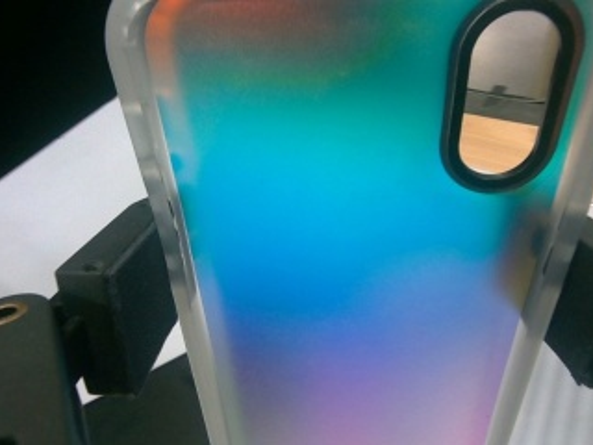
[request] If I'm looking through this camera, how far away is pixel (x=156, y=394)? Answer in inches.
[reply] 11.0 in
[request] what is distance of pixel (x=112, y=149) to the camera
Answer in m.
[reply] 0.500 m
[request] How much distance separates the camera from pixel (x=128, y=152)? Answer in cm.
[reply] 48.7 cm
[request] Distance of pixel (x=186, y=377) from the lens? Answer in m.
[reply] 0.282 m
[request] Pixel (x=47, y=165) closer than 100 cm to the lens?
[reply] yes
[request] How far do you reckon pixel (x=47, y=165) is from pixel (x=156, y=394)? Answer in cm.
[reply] 36.4 cm
